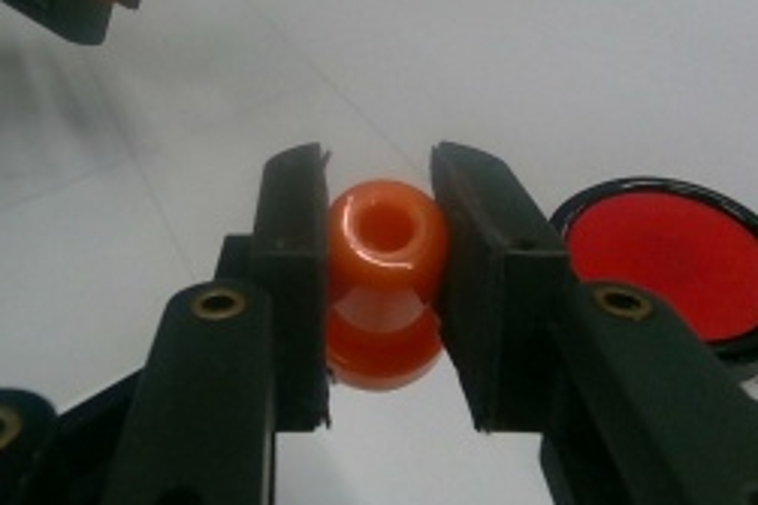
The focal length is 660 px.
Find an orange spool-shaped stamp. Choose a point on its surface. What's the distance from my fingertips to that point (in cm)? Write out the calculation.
Where the fingertips would meet: pixel (373, 201), depth ≈ 11.2 cm
Orange spool-shaped stamp: pixel (388, 228), depth ≈ 9.2 cm
Ahead = object depth - fingertip depth = 9.2 - 11.2 = -2.0 cm
Right of the fingertips ≈ 0.0 cm
Down from the fingertips ≈ 0.3 cm
Distance = √(ahead² + right² + down²) = √((-2.0)² + 0.0² + 0.3²) = 2.0 cm
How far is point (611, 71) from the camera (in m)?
0.281
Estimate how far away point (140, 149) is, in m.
0.281
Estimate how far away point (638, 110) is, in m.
0.260
